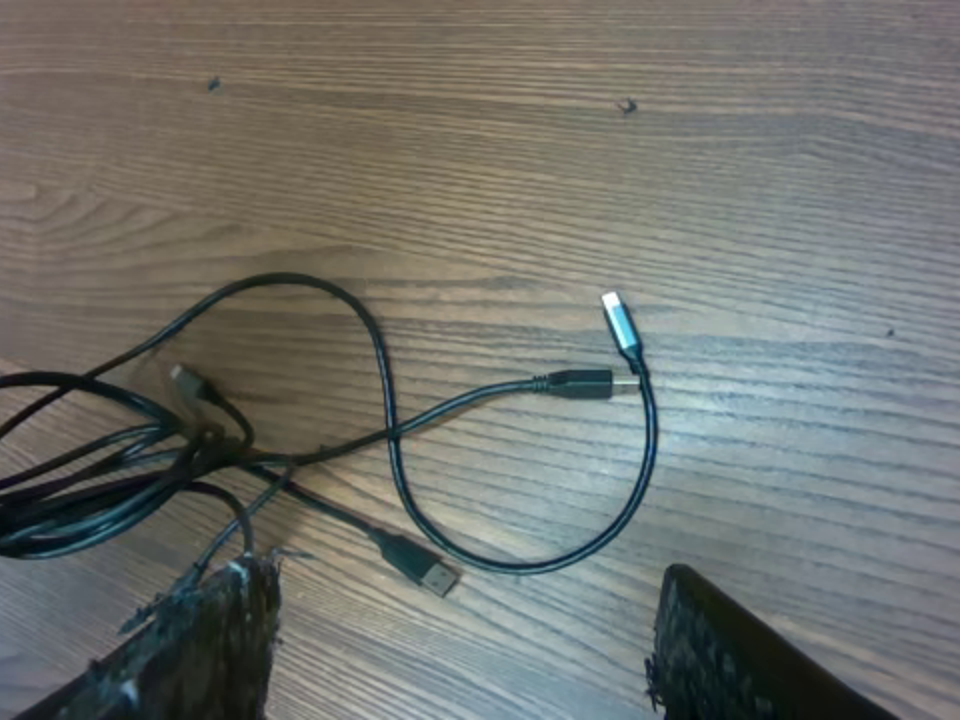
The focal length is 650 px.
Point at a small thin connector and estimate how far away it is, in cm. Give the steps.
Position in the image: (411, 559)
Endpoints: (370, 536), (453, 584)
Size in the image = √((453 - 370)² + (584 - 536)²) = 96 px
Real size ≈ 4.7 cm
Distance from the camera = focal length · real size / size in the image = 650 · 4.7 / 96 = 31.8 cm
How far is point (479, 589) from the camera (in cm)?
30.8
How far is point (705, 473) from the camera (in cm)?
28.5
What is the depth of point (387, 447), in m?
0.34
